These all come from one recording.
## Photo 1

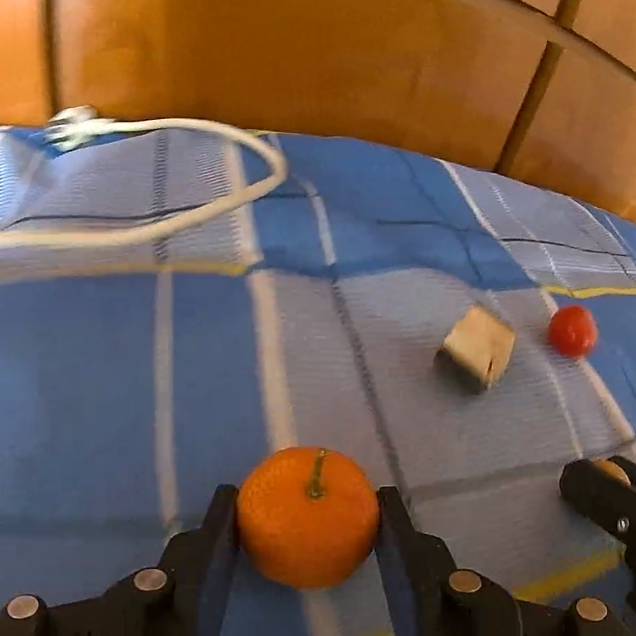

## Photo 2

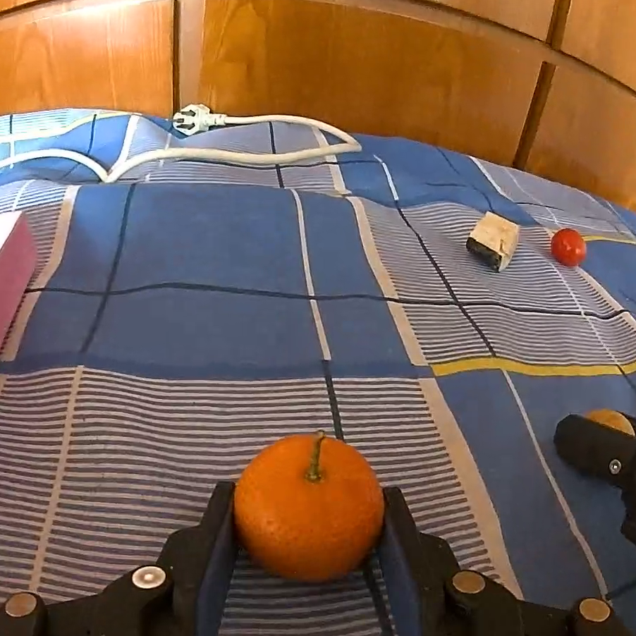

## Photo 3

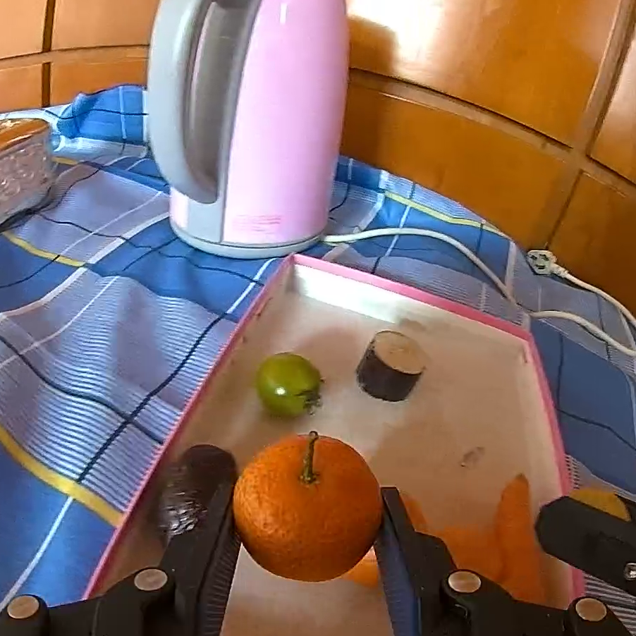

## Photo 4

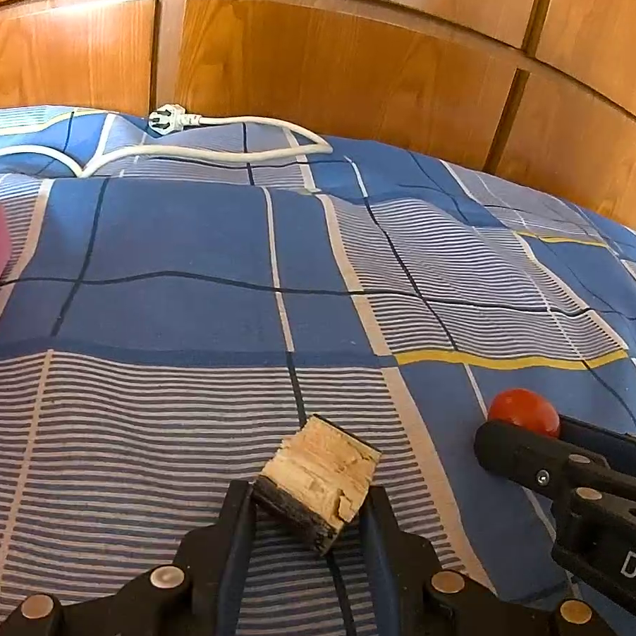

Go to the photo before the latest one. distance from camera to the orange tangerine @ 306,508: 9cm
